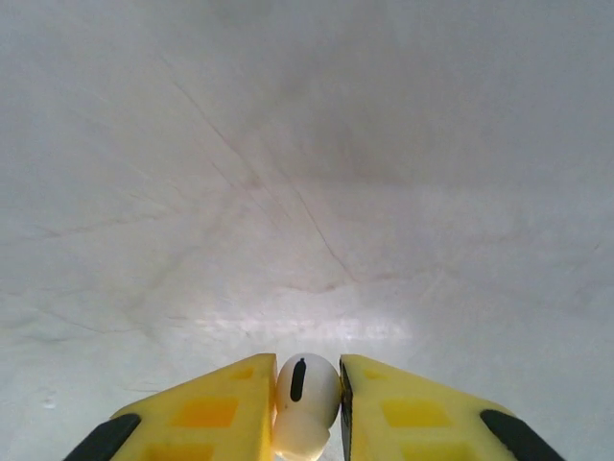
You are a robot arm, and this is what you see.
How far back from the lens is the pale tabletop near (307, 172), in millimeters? About 150 mm
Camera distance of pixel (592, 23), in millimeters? About 128 mm
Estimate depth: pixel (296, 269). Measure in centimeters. About 16.1 cm
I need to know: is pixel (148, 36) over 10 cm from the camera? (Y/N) Y
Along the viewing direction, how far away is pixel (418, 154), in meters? About 0.144 m
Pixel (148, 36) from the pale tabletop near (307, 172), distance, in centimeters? About 8.0 cm
